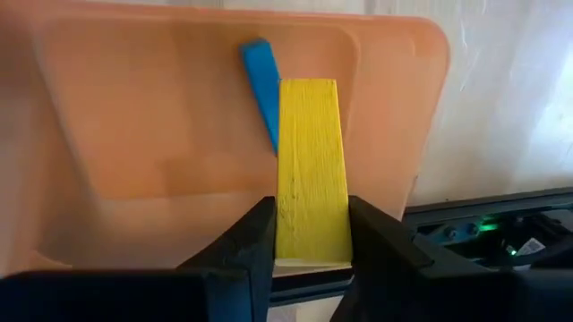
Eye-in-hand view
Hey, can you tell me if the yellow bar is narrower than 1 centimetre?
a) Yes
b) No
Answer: b)
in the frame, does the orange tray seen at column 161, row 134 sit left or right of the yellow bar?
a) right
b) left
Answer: b)
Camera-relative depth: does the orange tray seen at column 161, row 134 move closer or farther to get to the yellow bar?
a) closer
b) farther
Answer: a)
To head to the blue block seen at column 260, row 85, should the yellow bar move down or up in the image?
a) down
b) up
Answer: b)
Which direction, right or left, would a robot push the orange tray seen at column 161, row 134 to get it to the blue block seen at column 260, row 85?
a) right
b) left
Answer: a)
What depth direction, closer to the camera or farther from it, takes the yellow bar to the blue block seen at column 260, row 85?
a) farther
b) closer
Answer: a)
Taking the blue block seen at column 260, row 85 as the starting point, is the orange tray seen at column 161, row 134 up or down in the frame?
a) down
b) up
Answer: a)
